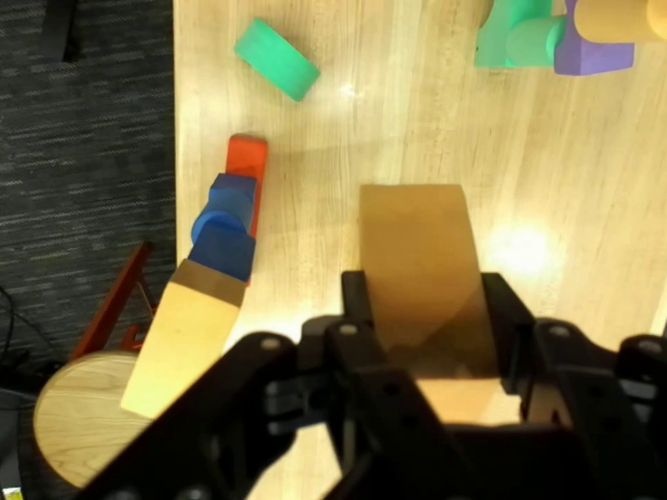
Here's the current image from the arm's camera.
> Hey, which is nearer the camera, the spot at pixel (108,369) or the spot at pixel (488,160)?
the spot at pixel (488,160)
> Of the spot at pixel (164,414) and the spot at pixel (627,287), which has the smaller depth?
the spot at pixel (164,414)
> What's the distance to the spot at pixel (483,144) from the camera position?
21.8 inches
> Is the spot at pixel (178,169) nearer to the camera than the spot at pixel (197,251), or the other way round?
the spot at pixel (197,251)
> How far apart are the spot at pixel (108,369) and the spot at pixel (197,251) in real space, point to point?
28.5 inches
> Find the real distance, not the image one, between the spot at pixel (483,144) and the spot at pixel (164,414).
20.5 inches
